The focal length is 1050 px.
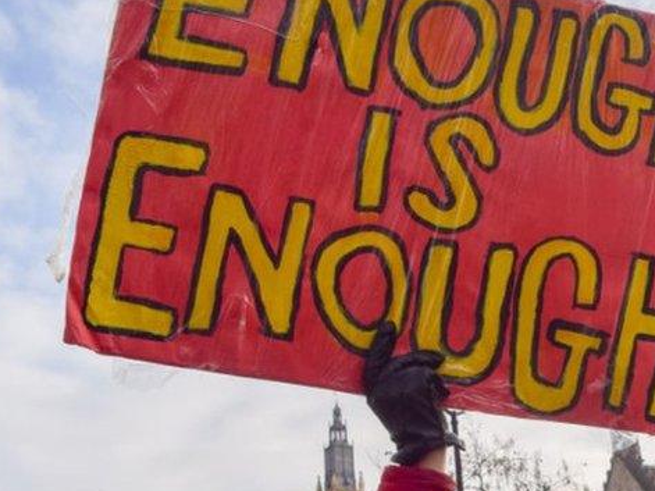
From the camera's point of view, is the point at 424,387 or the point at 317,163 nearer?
the point at 424,387

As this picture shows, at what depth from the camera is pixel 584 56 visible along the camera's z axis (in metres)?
4.44

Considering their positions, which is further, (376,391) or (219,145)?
(219,145)

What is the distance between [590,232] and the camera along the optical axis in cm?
433

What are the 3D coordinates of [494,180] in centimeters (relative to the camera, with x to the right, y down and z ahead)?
(67, -27, 421)

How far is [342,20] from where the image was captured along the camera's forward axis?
4.17 m

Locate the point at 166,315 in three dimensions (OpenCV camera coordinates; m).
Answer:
(-0.57, 0.25, 3.83)

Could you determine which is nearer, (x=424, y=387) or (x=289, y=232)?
(x=424, y=387)

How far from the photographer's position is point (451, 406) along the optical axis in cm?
383

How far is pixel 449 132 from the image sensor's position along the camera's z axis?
13.7ft

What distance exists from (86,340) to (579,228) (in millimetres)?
1994

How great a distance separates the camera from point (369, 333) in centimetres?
390

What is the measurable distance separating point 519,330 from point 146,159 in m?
1.56

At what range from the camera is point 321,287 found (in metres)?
3.93

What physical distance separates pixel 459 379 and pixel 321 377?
0.53 m

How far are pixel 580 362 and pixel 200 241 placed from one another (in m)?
1.59

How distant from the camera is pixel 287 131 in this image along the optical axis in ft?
13.3

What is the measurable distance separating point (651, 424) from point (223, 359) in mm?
1789

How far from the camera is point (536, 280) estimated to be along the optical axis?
13.8 ft

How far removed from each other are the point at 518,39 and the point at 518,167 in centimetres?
55

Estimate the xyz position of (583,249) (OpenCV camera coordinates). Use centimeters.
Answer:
(106, 2, 430)
